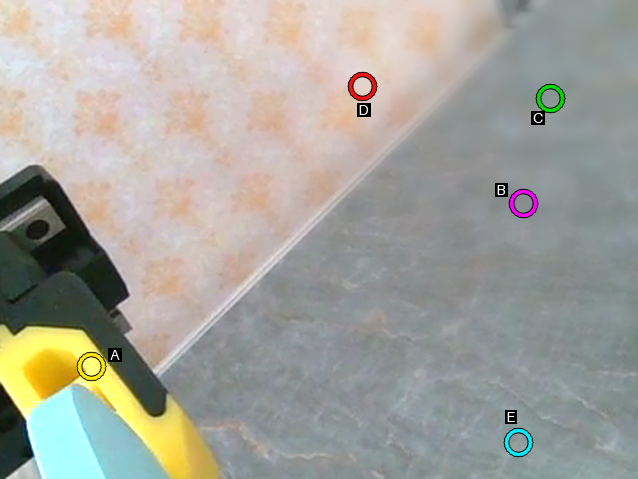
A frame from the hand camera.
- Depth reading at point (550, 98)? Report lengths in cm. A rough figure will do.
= 69
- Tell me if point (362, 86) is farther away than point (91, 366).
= yes
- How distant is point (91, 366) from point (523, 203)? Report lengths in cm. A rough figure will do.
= 52
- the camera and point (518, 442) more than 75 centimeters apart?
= no
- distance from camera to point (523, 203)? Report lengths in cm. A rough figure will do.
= 61
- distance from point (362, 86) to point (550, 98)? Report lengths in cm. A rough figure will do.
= 23
